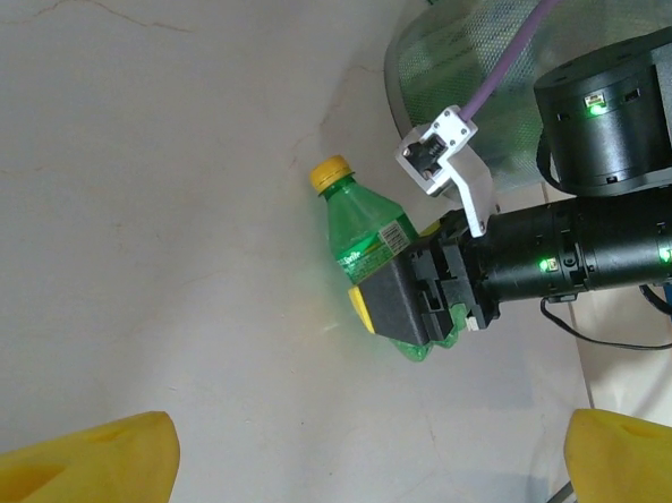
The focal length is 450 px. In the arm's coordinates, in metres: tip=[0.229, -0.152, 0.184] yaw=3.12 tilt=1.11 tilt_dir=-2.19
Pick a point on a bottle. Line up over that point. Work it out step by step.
Bottle: at (371, 229)
Spot straight below the gripper: (91, 442)
Error right in the image ≈ 0.127 m
Error up in the image ≈ 0.134 m
Image right, in the arm's axes = (cos(yaw), sin(yaw)) = (cos(3.12), sin(3.12)) = (-1.000, 0.022)
Image up, in the arm's axes = (-sin(yaw), cos(yaw)) = (-0.022, -1.000)
Move = error right * image right + error up * image up = 0.127 * (-1.000, 0.022) + 0.134 * (-0.022, -1.000) = (-0.130, -0.131) m
New position = tip + move = (0.229, -0.152) + (-0.130, -0.131) = (0.099, -0.283) m
Length of the move = sqrt((-0.130)^2 + (-0.131)^2) = 0.185 m
Lined up before the move (within 0.02 m)? 0.185 >= 0.02, so no
